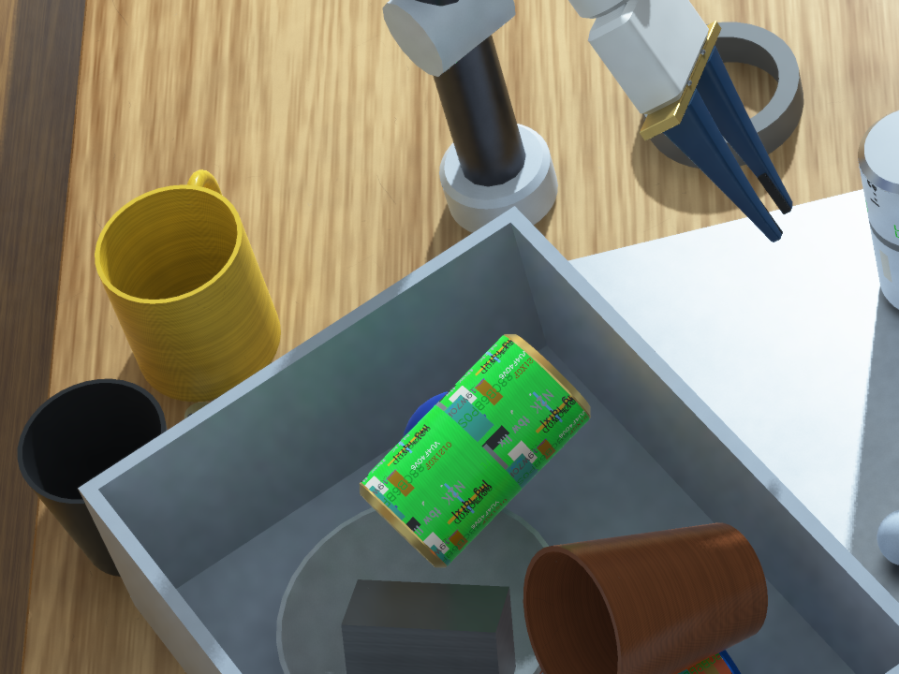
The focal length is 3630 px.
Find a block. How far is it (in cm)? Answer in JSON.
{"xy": [428, 629], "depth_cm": 195.1}
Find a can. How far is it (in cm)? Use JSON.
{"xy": [476, 449], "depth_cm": 195.5}
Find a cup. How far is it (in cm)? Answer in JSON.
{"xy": [643, 601], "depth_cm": 185.1}
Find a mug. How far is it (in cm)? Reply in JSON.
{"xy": [175, 262], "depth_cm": 224.1}
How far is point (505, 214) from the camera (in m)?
2.092
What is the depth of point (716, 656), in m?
1.934
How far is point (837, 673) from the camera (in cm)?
199.6
